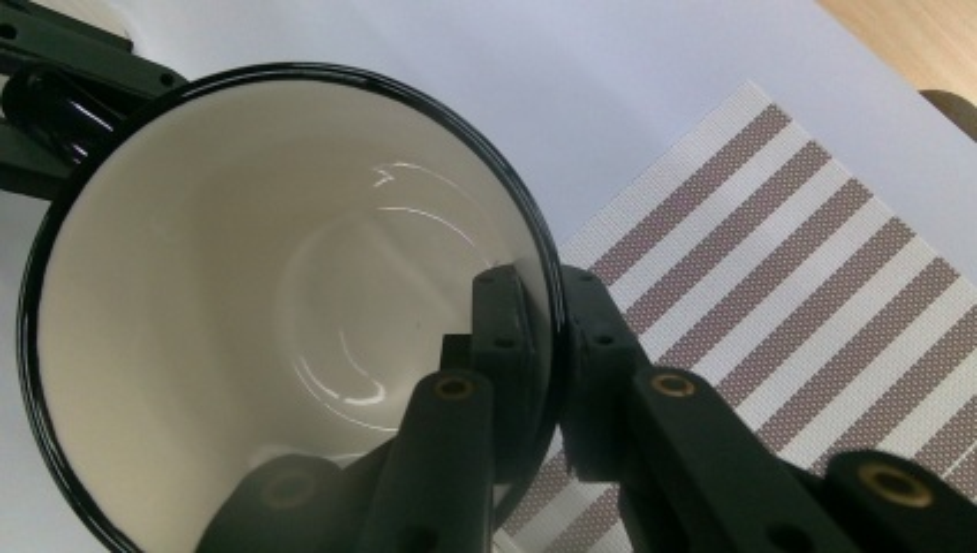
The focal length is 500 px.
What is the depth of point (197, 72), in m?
0.229
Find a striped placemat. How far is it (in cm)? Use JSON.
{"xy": [784, 293], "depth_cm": 20.2}
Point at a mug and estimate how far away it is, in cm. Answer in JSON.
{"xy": [282, 215], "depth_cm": 11.1}
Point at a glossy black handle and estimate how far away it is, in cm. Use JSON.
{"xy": [51, 109], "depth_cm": 8.4}
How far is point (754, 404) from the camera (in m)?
0.196
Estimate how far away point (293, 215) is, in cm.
11.6
